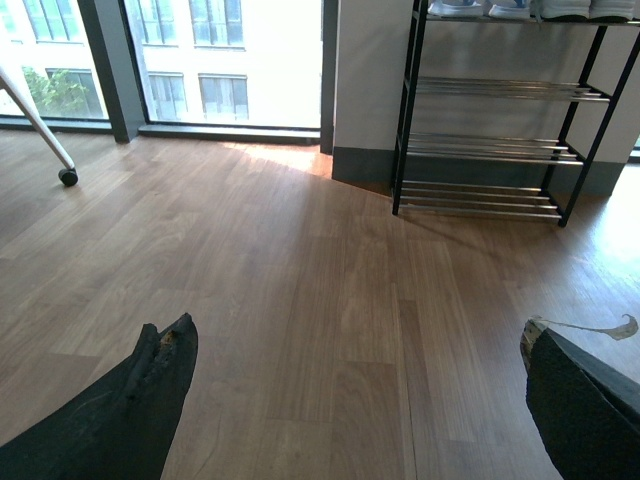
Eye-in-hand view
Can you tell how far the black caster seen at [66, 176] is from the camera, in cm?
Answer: Roughly 132.5 cm
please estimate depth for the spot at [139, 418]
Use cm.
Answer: Roughly 7.4 cm
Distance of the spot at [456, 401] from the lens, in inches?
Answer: Roughly 26.2 in
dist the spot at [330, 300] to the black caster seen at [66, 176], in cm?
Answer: Roughly 104.5 cm
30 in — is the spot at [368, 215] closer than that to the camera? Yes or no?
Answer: No
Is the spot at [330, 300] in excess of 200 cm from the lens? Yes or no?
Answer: No
